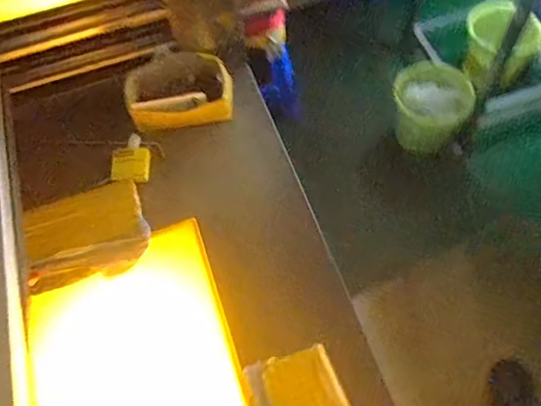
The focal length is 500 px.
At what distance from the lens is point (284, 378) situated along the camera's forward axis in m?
0.743

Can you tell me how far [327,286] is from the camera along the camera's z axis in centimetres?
113.8

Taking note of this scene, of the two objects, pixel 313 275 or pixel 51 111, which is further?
pixel 313 275

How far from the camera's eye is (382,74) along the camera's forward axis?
200.6 centimetres

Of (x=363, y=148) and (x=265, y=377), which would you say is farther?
(x=363, y=148)

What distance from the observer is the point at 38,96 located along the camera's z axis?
967 mm

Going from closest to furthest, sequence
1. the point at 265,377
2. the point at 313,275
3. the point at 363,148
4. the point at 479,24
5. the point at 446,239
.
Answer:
the point at 265,377
the point at 313,275
the point at 446,239
the point at 479,24
the point at 363,148

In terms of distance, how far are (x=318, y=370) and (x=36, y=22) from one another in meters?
0.743

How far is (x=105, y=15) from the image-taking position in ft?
2.932

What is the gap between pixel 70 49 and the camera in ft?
3.127

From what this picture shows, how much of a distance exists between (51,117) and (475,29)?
1.461 metres

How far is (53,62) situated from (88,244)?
360 millimetres

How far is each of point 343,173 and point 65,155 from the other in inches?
50.52

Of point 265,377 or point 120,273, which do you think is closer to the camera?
point 265,377

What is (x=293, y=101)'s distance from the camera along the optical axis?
6.354 ft

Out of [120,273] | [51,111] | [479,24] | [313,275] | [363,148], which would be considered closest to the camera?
[120,273]

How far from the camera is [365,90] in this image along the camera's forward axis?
2008 mm

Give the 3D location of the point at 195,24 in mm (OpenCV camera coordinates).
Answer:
(-140, -335, 938)

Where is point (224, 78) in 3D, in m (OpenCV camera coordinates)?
(-0.093, -0.250, 1.003)

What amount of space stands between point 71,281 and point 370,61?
1.501 m

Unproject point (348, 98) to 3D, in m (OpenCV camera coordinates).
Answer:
(0.313, -0.418, 2.003)

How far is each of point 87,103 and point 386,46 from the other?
50.89 inches

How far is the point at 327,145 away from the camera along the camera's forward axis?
2.081m
